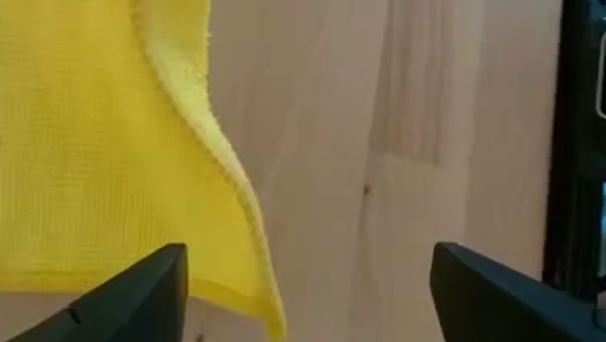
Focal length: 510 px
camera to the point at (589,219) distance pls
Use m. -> 0.229 meters
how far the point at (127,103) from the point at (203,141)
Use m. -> 0.024 meters
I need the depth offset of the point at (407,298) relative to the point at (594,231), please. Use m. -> -0.039 meters
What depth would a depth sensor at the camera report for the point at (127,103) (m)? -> 0.144 meters
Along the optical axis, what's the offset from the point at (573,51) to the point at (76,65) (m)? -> -0.101 meters
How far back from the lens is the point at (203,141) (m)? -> 0.148 meters
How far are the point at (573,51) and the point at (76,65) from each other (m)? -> 0.212 meters
